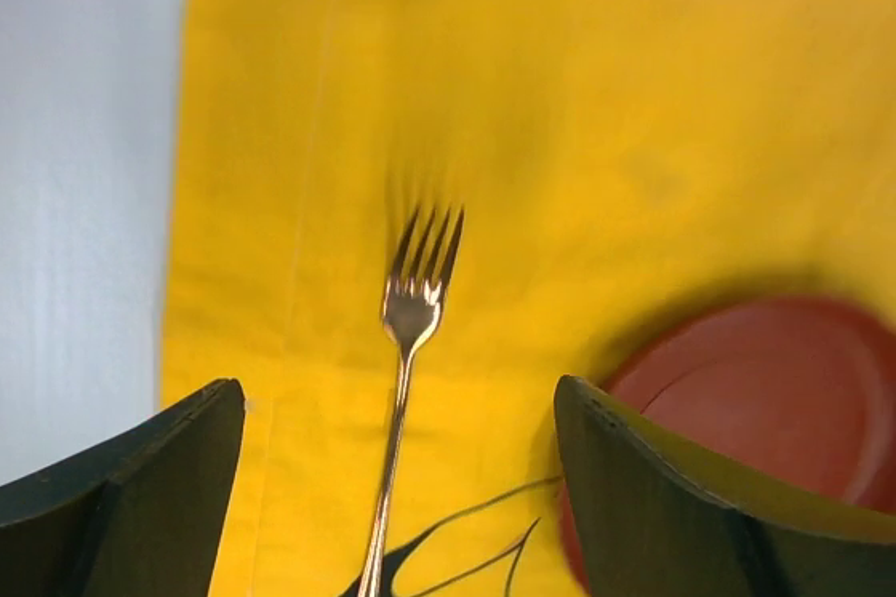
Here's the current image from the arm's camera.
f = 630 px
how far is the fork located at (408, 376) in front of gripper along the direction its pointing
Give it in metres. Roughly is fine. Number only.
0.06

